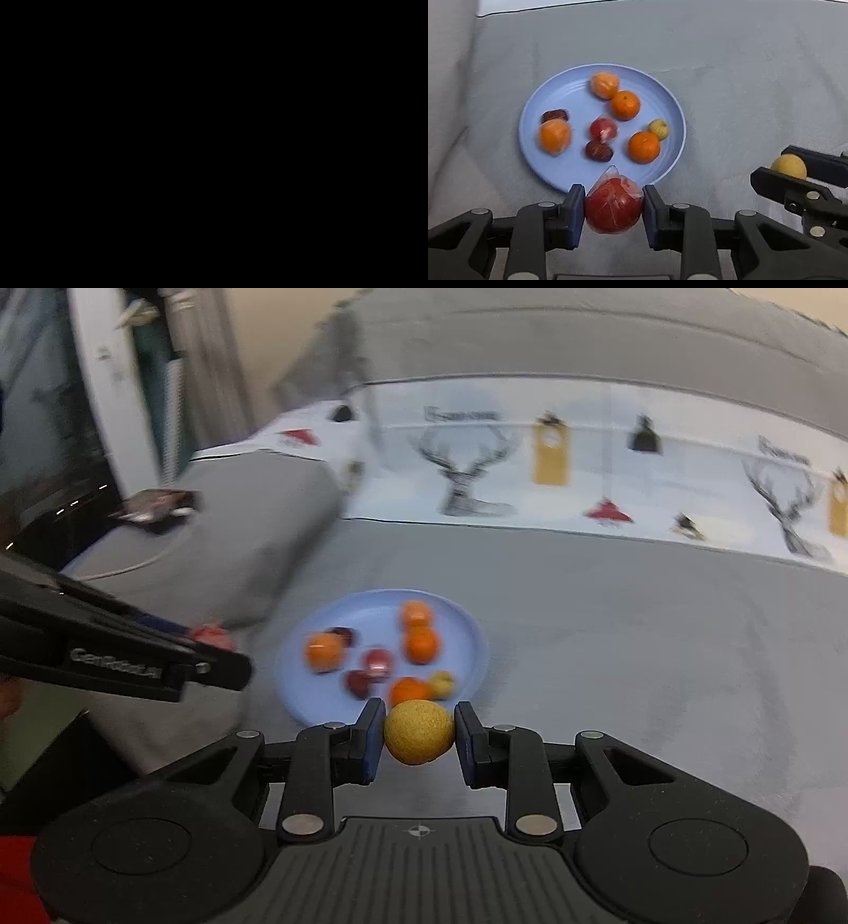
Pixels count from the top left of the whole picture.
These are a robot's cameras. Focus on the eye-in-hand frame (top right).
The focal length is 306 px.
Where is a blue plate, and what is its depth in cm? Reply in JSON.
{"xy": [538, 110], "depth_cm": 37.5}
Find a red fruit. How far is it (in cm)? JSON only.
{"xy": [612, 206], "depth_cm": 13.0}
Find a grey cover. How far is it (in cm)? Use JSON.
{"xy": [747, 73], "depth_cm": 44.6}
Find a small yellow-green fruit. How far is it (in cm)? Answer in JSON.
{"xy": [658, 129], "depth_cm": 35.4}
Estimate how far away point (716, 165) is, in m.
0.347
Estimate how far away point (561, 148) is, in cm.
33.5
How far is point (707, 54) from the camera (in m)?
0.471
